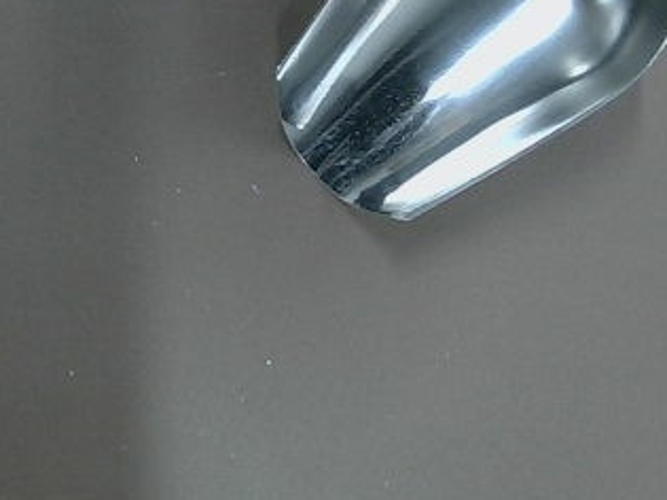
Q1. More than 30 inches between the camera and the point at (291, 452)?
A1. Nope

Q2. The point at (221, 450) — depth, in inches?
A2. Approx. 14.1 inches

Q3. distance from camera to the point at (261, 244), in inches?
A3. Approx. 14.0 inches

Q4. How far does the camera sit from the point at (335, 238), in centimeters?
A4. Approx. 35.7 centimeters

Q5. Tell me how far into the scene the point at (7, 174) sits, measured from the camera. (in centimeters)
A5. Approx. 34.9 centimeters

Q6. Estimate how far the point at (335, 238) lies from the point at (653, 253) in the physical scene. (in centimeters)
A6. Approx. 11.8 centimeters

